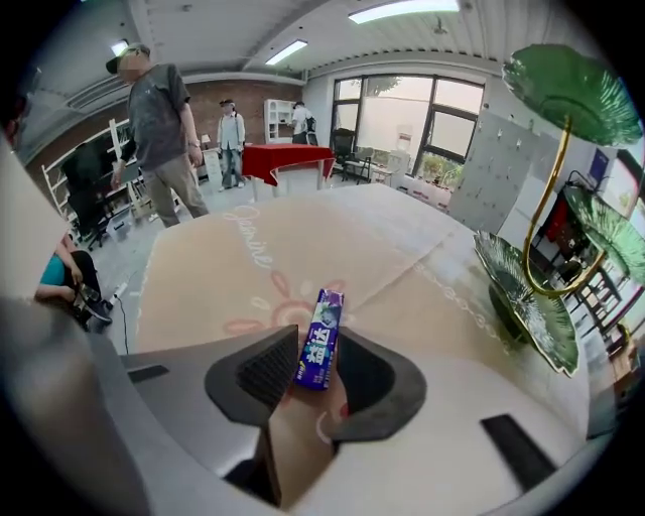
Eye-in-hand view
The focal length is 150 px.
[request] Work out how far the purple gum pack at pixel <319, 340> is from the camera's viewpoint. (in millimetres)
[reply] 112 millimeters
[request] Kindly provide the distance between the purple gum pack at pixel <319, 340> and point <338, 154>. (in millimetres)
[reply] 4114 millimeters
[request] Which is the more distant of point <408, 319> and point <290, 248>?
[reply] point <290, 248>
